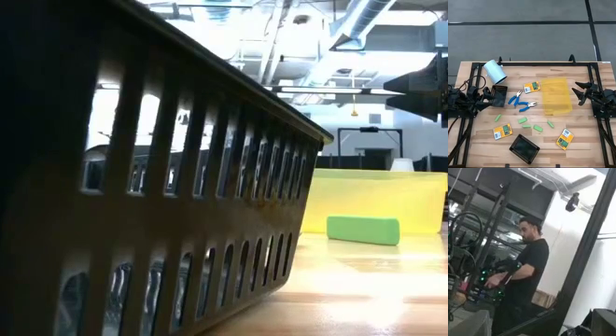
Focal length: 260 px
Pick the farther one: the person seen at (522, 279) or pixel (609, 293).
pixel (609, 293)
What's the length of the vector from pixel (609, 293) to the person seen at (522, 279)?
3.1 m
Depth of pixel (592, 293) from the viewer?
5.0 m
Depth of pixel (612, 316) from the viewer?
0.1 m
depth from camera for pixel (575, 188)
4.6 m
